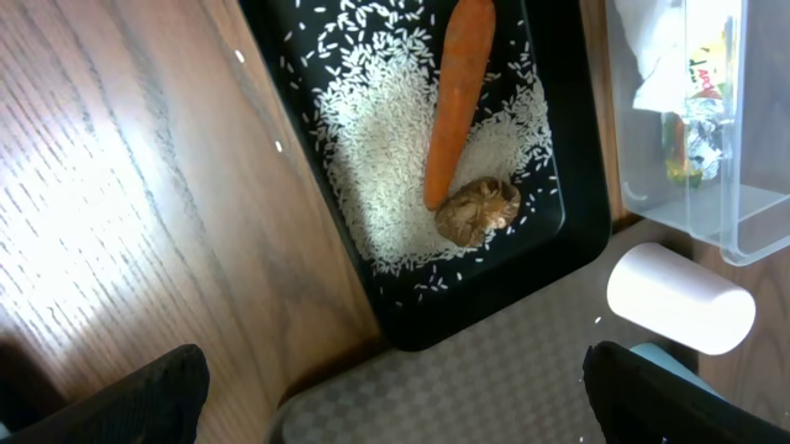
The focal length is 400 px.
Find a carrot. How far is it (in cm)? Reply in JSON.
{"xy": [473, 20], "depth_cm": 23.4}
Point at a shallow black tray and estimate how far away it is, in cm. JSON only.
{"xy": [533, 257], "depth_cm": 32.6}
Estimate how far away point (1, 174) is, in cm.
21.0
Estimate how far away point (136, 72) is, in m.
0.214
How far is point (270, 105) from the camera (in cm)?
24.0
